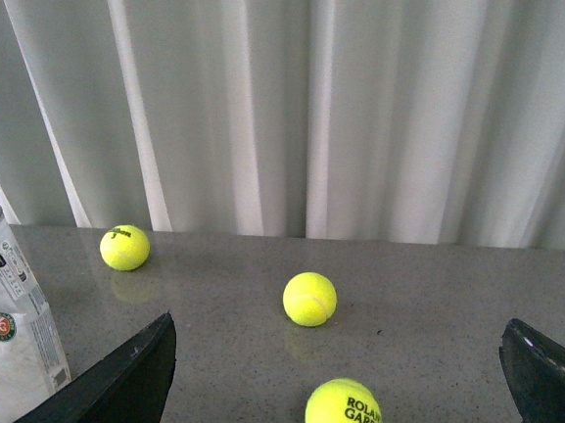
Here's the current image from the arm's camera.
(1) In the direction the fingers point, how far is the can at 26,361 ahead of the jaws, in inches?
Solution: 6.2
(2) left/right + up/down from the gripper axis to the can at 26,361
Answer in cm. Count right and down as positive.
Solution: -24.2, 18.6
